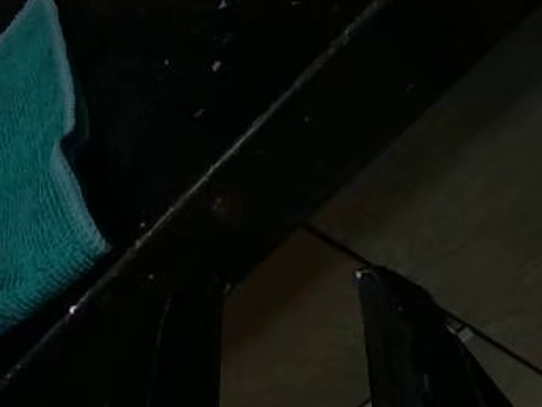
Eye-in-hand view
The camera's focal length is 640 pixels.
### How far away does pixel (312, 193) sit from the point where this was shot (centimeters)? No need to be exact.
~19 cm

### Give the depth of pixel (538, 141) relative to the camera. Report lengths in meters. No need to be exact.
~0.27 m

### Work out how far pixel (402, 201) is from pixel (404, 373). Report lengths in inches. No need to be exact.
~7 in

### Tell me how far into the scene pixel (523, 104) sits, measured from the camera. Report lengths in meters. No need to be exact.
~0.24 m

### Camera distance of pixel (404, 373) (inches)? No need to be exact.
~3 in

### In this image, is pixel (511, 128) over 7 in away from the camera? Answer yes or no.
Yes

